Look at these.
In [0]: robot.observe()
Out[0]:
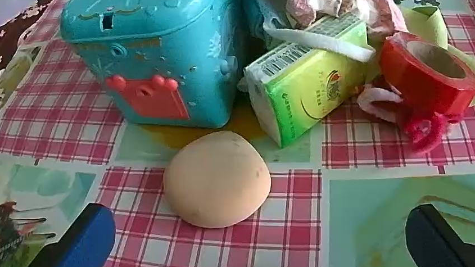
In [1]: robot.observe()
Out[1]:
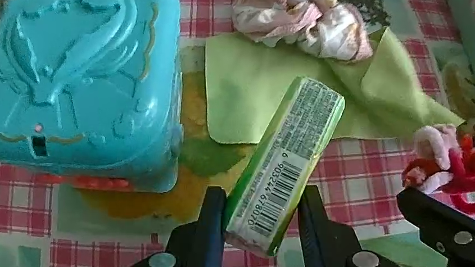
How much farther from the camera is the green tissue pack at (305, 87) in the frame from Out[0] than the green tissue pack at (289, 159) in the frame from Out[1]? 41 millimeters.
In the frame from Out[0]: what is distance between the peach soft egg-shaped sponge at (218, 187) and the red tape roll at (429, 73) 108 millimeters.
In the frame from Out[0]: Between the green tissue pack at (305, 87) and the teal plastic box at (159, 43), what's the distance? 67 millimeters.
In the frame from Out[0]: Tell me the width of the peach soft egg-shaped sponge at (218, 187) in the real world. 48 millimeters.
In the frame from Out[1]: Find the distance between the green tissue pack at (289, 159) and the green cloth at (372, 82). 99 millimeters.
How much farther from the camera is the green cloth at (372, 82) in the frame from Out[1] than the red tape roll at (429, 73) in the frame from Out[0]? 49 millimeters.
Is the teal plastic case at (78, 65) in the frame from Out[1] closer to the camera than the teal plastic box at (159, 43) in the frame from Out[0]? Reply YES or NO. YES.
